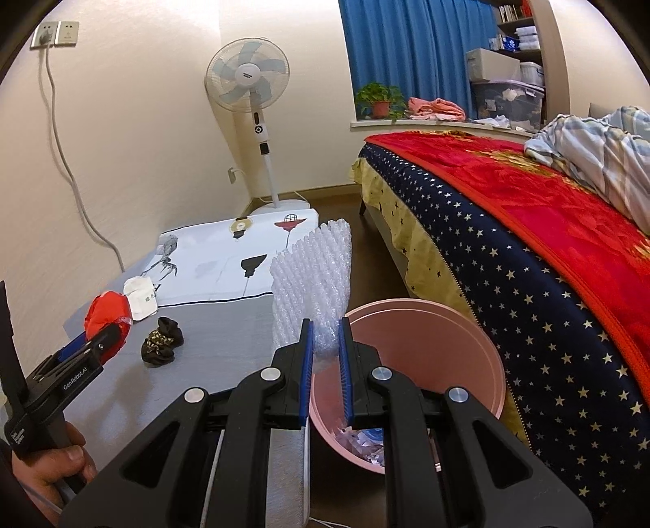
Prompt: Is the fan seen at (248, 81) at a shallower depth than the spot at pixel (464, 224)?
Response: No.

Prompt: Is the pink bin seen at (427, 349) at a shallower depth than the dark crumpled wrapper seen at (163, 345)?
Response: No.

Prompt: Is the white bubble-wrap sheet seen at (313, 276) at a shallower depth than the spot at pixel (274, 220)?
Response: Yes.

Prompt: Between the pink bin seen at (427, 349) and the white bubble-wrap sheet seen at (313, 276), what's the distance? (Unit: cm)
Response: About 30.7 cm.

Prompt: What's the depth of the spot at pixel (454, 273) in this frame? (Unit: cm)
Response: About 35.6 cm.

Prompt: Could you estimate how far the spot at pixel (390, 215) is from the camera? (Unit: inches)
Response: About 27.8 in.

